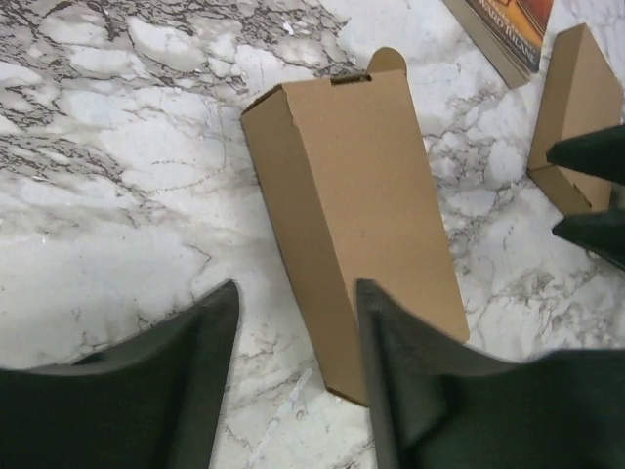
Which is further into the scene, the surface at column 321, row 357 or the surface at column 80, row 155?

The surface at column 321, row 357

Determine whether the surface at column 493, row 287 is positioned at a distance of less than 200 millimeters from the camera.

Nope

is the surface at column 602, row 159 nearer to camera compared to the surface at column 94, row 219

Nope

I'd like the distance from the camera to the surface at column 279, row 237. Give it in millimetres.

233 millimeters

